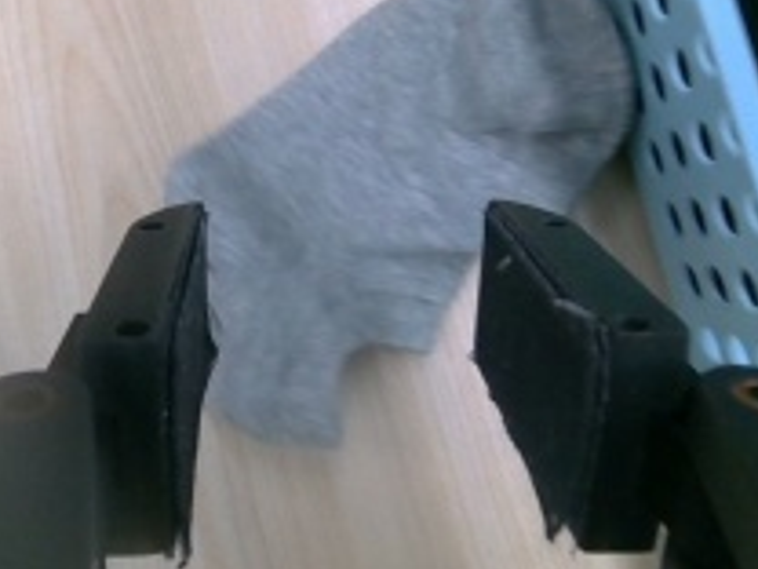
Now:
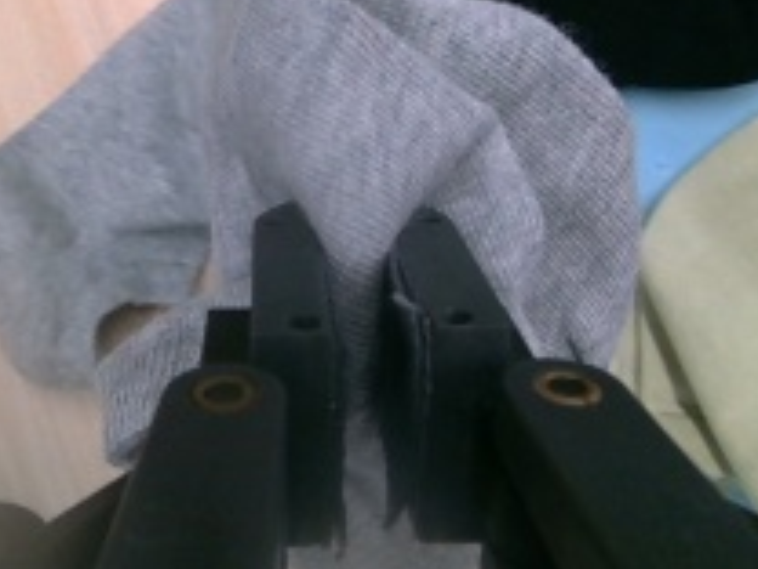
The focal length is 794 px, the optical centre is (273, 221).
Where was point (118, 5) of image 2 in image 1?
out of view
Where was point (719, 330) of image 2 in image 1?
out of view
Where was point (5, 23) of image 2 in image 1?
out of view
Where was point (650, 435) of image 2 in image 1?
on the gripper
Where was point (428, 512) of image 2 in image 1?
on the gripper
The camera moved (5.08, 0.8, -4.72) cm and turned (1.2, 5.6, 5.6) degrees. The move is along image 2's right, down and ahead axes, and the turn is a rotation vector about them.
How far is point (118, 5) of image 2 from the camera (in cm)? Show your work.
In image 1: out of view, so can't triangulate
Depth ≈ 26.8 cm
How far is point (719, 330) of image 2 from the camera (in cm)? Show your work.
In image 1: out of view, so can't triangulate
Depth ≈ 23.9 cm
